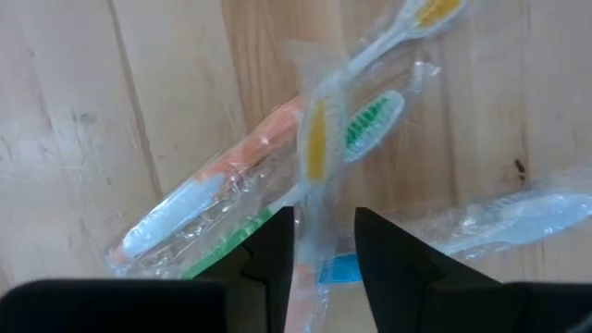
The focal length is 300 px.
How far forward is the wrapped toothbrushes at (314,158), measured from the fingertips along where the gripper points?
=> ~1.4 centimetres
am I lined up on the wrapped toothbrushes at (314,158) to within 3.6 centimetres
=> Yes
